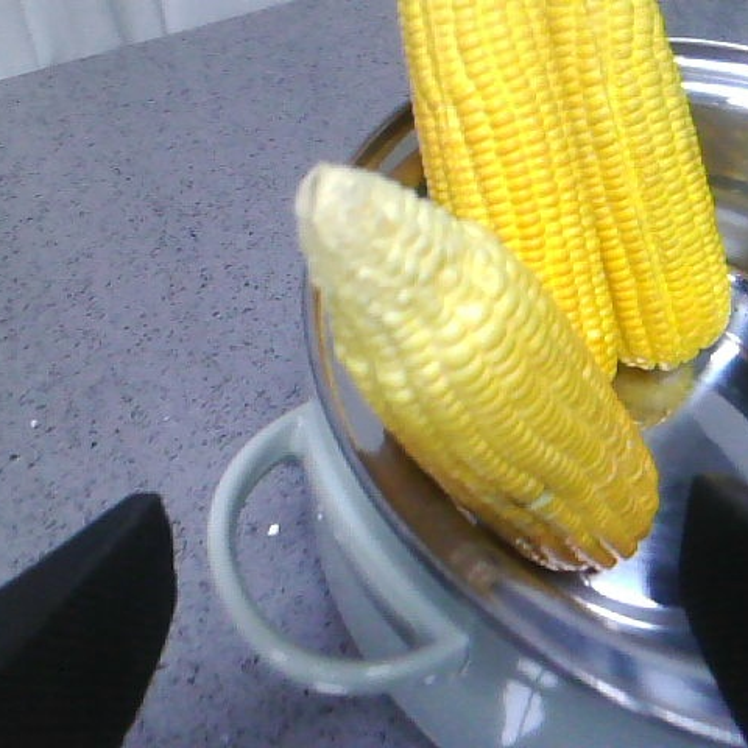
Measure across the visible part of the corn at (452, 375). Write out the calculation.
Physical size ~ 4.2 cm
Endpoints: (386, 424), (553, 302)
Size in pixels = sqrt((553 - 386)**2 + (424 - 302)**2) = 207 px
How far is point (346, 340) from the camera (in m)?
0.14
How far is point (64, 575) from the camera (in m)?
0.09
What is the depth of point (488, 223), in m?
0.24
